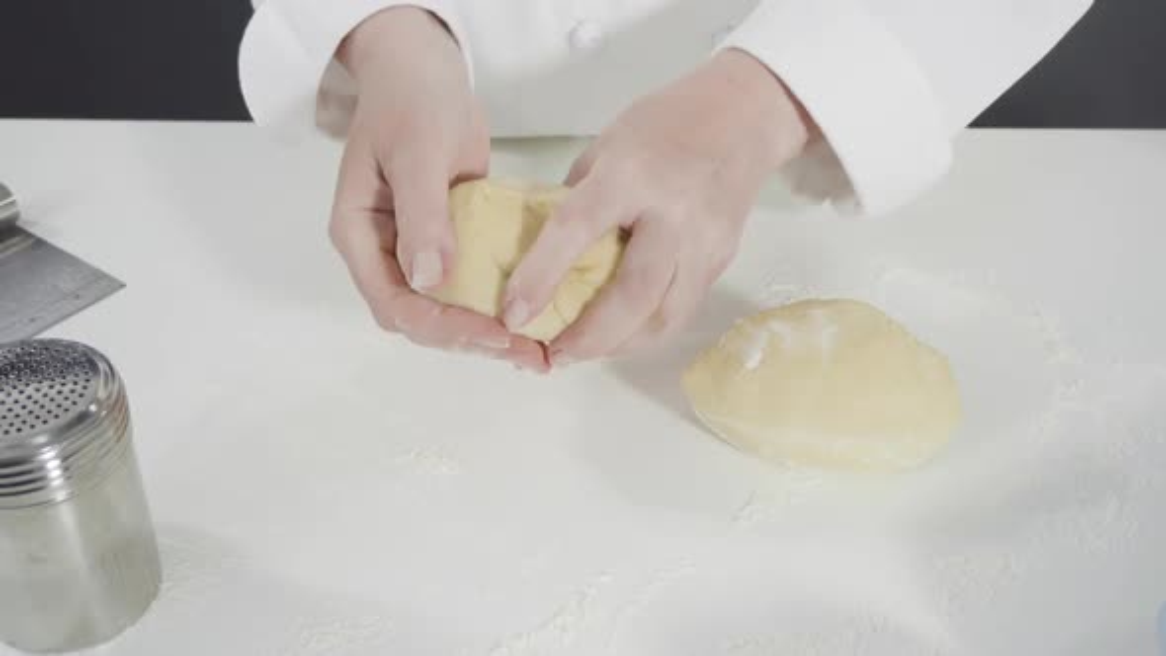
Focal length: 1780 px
How much distance separates the camera from the dough at 827,388?
about 0.831 metres
Find the distance between point 574,489 and the camera.
about 0.831 metres
Tell me the distance between the camera and point 805,421.
about 0.826 metres
